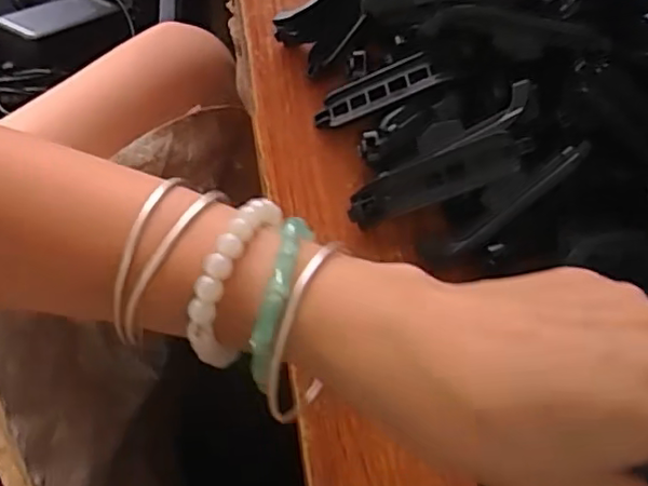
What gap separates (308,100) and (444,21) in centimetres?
7.0

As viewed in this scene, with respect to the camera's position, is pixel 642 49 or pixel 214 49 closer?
pixel 642 49

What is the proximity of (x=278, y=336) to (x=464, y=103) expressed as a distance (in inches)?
5.43

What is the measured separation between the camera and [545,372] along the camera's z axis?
17.7 cm

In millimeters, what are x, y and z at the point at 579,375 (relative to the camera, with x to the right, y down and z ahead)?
(68, 35, 177)

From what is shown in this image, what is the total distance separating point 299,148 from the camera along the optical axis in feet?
0.99

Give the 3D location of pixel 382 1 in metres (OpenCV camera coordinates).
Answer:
(0.026, -0.106, 0.290)

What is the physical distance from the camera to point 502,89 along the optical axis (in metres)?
0.27

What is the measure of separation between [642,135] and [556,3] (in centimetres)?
6.4

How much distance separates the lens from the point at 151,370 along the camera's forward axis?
417 mm

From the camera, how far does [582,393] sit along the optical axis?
0.17m

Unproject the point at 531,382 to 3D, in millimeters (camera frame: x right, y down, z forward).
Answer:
(55, 37, 176)

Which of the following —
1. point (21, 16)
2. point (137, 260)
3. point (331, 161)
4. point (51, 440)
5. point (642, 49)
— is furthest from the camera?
point (21, 16)

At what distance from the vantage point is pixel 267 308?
0.19 meters

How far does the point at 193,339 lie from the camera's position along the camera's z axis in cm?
20.0

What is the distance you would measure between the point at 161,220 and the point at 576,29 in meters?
0.18

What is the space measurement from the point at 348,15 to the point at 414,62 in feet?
0.15

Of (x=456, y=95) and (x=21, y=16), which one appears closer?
(x=456, y=95)

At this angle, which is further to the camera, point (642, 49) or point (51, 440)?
point (51, 440)

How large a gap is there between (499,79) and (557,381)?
14.2 cm

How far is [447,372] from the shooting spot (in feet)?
0.59

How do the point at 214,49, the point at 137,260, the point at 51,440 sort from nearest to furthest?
the point at 137,260, the point at 51,440, the point at 214,49

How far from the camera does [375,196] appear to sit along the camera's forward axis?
0.887 ft
